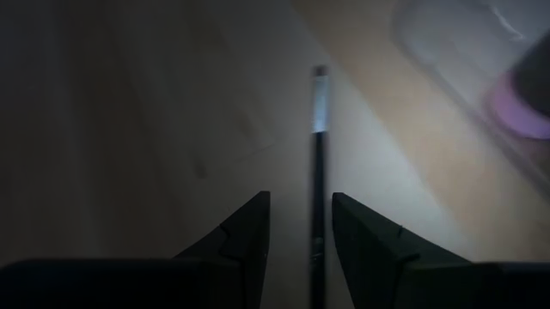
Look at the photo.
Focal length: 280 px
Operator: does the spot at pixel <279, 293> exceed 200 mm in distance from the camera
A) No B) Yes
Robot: A
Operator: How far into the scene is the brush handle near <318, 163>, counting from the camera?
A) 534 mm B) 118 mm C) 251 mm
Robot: B
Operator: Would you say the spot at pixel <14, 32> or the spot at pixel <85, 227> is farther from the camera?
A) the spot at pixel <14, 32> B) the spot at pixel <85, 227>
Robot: A
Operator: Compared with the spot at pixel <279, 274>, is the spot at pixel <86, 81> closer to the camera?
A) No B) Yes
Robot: A
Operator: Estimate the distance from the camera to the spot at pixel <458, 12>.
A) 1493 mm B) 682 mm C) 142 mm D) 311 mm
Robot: C
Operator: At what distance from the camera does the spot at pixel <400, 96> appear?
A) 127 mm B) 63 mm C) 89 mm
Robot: A
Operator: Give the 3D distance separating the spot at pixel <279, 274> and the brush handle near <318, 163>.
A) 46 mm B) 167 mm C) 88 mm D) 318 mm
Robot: A
